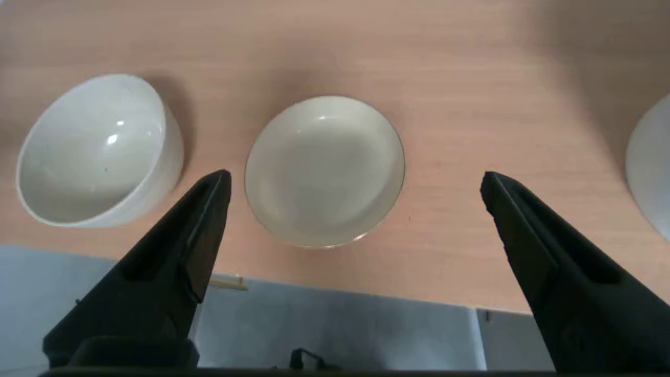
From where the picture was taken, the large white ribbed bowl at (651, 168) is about 249 mm away.
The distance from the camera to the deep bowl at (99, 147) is 365 mm.
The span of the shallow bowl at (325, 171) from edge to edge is 146 mm.
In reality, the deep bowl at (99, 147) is 145 mm wide.
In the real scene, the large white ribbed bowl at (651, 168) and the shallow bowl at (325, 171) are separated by 254 mm, point to point.
